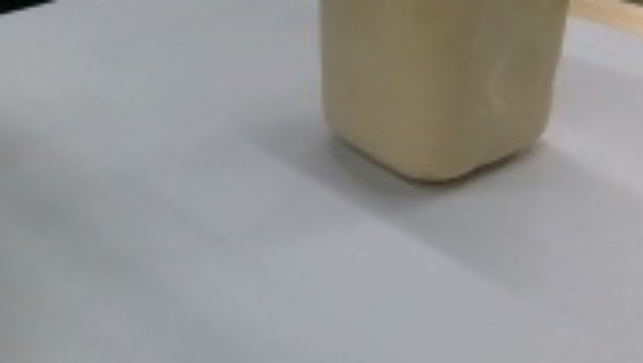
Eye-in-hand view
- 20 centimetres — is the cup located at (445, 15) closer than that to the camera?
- No
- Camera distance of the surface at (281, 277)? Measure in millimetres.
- About 283 millimetres
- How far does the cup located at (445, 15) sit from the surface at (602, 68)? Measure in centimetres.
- About 17.6 centimetres
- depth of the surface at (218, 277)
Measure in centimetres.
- About 28.3 centimetres
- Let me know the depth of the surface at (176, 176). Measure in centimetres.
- About 34.7 centimetres
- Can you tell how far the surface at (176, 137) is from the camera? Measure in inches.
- About 15.0 inches
